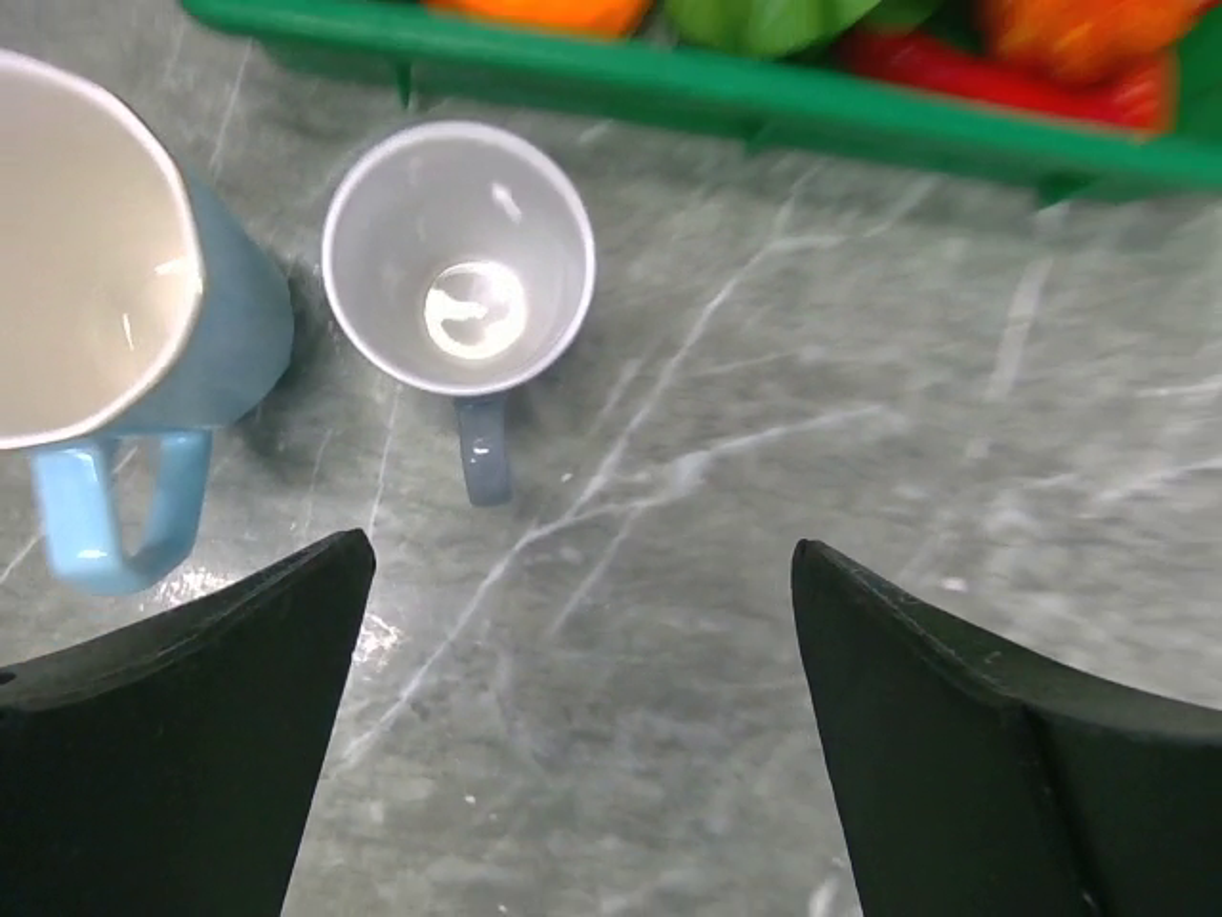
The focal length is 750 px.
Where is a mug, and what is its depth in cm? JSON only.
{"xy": [146, 316], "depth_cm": 24.3}
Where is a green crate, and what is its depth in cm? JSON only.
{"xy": [760, 104], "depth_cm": 22.8}
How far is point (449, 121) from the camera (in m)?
0.273
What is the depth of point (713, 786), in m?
0.291
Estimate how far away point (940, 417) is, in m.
0.302
